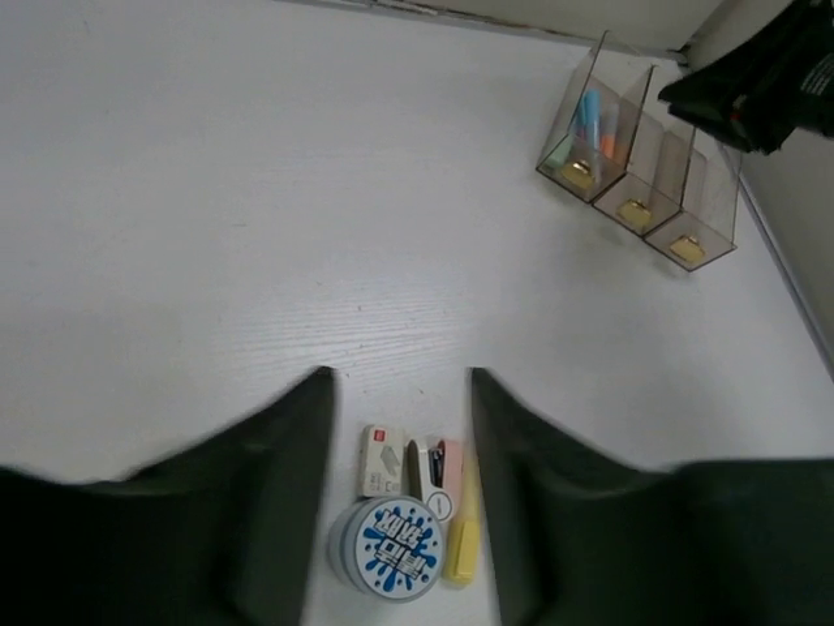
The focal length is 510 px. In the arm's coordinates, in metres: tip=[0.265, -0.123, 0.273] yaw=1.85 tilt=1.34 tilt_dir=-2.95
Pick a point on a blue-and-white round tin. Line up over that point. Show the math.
Blue-and-white round tin: at (386, 551)
Where the gripper would land: (291, 483)
Error right in the image ≈ 0.055 m
Error up in the image ≈ -0.045 m
Image right, in the arm's axes = (cos(yaw), sin(yaw)) = (cos(1.85), sin(1.85)) = (-0.276, 0.961)
Image up, in the arm's axes = (-sin(yaw), cos(yaw)) = (-0.961, -0.276)
Move = error right * image right + error up * image up = 0.055 * (-0.276, 0.961) + (-0.045) * (-0.961, -0.276) = (0.028, 0.065) m
Target = tip + move = (0.265, -0.123) + (0.028, 0.065) = (0.293, -0.058) m
Distance to move = sqrt(0.028^2 + 0.065^2) = 0.071 m
Lined up to begin with (within 0.02 m)? 0.071 >= 0.02, so no
